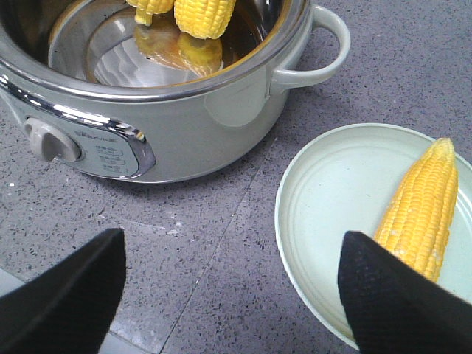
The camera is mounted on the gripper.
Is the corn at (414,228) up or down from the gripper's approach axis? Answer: Shift down.
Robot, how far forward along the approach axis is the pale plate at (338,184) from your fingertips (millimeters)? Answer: About 204 mm along the axis.
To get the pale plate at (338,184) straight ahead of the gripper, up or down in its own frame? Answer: The gripper should go down.
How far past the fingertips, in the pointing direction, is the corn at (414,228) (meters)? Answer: 0.139 m ahead.
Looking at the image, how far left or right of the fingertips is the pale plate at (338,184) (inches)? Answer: For the pale plate at (338,184): 3.7 in right.
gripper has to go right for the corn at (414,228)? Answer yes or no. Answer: yes
